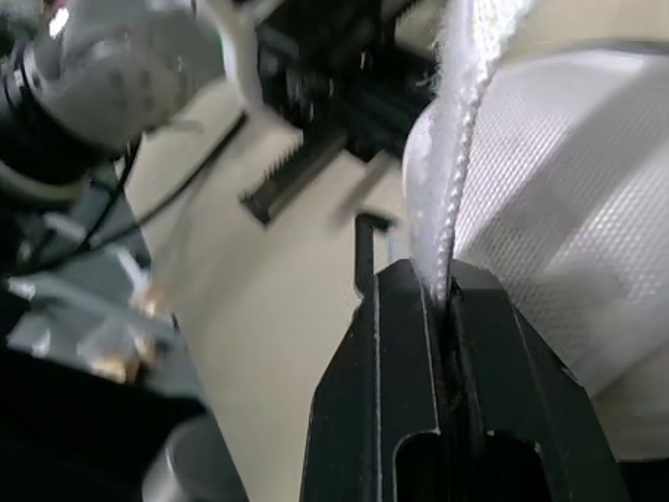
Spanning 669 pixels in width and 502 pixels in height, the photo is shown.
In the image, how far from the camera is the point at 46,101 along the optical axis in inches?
10.12

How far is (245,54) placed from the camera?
201 mm

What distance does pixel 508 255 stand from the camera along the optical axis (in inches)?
3.88

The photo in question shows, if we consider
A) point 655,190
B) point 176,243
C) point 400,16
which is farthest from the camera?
point 176,243

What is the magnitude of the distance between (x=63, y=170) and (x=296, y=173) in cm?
14.2

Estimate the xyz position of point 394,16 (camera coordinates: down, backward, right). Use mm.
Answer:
(-82, -198, 21)

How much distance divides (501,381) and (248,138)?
0.291 metres

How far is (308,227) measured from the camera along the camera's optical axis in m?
0.260

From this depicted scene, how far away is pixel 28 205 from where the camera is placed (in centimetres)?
29.6

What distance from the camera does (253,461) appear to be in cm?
21.8

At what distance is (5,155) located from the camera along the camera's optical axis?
27.4 cm

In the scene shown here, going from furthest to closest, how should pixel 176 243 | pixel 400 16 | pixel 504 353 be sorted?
pixel 176 243 > pixel 400 16 > pixel 504 353

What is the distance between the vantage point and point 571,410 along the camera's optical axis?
61 millimetres

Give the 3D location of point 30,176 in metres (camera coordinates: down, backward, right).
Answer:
(-0.036, -0.284, -0.144)

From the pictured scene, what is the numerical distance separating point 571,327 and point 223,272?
22.2cm

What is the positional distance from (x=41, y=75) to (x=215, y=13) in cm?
10.7

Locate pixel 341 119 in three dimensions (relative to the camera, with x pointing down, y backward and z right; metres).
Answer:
(-0.046, -0.200, 0.003)

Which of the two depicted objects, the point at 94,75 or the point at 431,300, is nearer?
the point at 431,300

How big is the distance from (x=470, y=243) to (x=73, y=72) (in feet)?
0.692

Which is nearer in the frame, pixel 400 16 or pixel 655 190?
pixel 655 190

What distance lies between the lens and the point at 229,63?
0.681ft

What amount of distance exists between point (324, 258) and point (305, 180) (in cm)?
4.3
